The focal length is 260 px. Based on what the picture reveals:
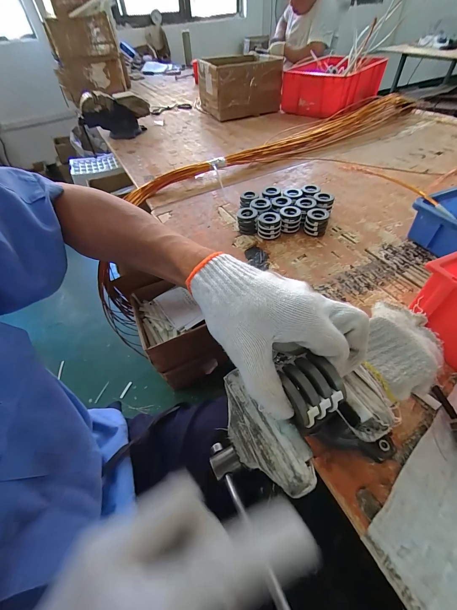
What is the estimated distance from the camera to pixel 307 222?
1.857 feet

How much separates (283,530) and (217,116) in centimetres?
157.0

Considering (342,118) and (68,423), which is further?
(342,118)

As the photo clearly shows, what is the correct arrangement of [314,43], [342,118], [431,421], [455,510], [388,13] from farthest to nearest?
[314,43] → [388,13] → [342,118] → [431,421] → [455,510]

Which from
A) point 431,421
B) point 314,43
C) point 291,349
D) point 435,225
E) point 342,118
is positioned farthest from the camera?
point 314,43

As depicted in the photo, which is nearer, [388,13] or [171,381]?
[171,381]

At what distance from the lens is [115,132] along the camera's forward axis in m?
1.16

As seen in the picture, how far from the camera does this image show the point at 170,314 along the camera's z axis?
43.91 inches

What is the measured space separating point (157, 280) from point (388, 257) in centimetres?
86.0

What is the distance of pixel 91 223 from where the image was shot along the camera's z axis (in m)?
0.28

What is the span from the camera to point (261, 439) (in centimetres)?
20.6

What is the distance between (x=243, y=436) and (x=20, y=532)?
222 millimetres

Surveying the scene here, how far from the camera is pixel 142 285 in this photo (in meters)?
1.09

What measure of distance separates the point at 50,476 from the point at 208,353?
0.81 metres

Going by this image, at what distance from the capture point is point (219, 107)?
1.22 meters

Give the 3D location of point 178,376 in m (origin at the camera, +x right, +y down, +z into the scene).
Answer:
(-0.213, 0.307, 1.092)

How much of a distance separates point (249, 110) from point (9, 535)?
1.57 m

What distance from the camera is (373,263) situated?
51.0 cm

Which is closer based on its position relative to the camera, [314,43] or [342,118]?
[342,118]

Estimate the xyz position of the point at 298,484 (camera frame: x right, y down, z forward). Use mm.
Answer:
(50, 128, 182)

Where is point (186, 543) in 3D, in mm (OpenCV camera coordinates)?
(-26, 149, 159)

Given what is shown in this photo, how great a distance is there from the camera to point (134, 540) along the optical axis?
16.3 centimetres

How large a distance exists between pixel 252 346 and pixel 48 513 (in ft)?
0.91
